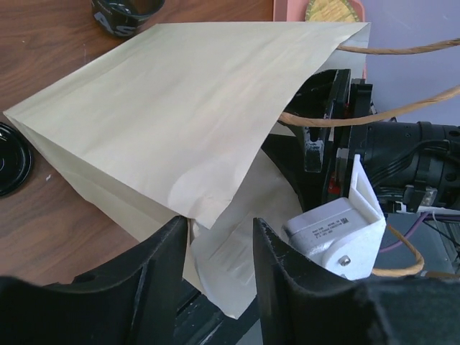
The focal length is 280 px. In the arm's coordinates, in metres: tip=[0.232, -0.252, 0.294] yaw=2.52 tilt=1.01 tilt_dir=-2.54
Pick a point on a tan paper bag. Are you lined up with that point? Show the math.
Tan paper bag: pixel (155, 129)
Spot straight below the gripper: (130, 205)
Gap right in the picture: about -0.022 m (as if seen from straight overhead; perspective puts the point's pixel right of the landing spot)
Gap up in the picture: about 0.057 m
Picture right, in the arm's axes = (cos(yaw), sin(yaw)) = (cos(2.52), sin(2.52)) = (-0.813, 0.582)
Picture up, in the arm's axes = (-sin(yaw), cos(yaw)) = (-0.582, -0.813)
Move = gap right * picture right + gap up * picture up = -0.022 * (-0.813, 0.582) + 0.057 * (-0.582, -0.813) = (-0.015, -0.059) m
Target = tip + move = (0.232, -0.252) + (-0.015, -0.059) = (0.217, -0.311) m
Length of the move = sqrt((-0.015)^2 + (-0.059)^2) = 0.061 m
Lined up (within 0.02 m)? 0.061 >= 0.02, so no
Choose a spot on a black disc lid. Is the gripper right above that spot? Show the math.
Black disc lid: pixel (16, 156)
Spot straight below the gripper: (130, 205)
Gap right in the picture: about -0.129 m
Gap up in the picture: about 0.058 m
Picture right, in the arm's axes = (cos(yaw), sin(yaw)) = (cos(2.52), sin(2.52)) = (-0.813, 0.582)
Picture up, in the arm's axes = (-sin(yaw), cos(yaw)) = (-0.582, -0.813)
Move = gap right * picture right + gap up * picture up = -0.129 * (-0.813, 0.582) + 0.058 * (-0.582, -0.813) = (0.071, -0.122) m
Target = tip + move = (0.232, -0.252) + (0.071, -0.122) = (0.303, -0.374) m
Length of the move = sqrt(0.071^2 + (-0.122)^2) = 0.141 m
Lined up (within 0.02 m)? 0.141 >= 0.02, so no
